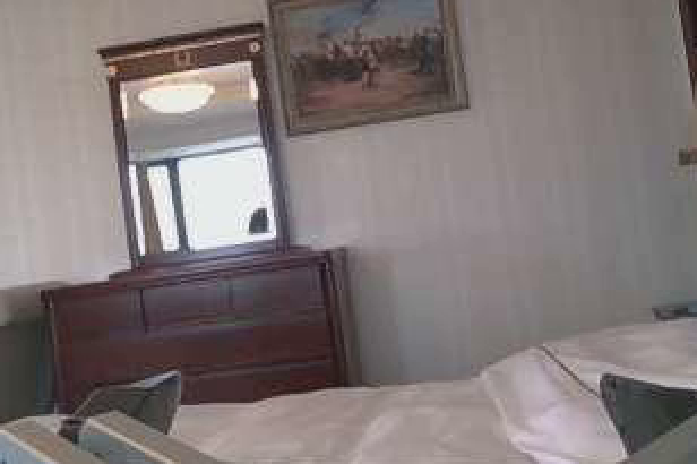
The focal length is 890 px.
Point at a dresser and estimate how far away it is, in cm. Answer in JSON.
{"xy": [254, 327], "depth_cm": 325.4}
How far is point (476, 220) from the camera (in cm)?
364.4
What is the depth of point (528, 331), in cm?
360.3
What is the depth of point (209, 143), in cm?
372.6
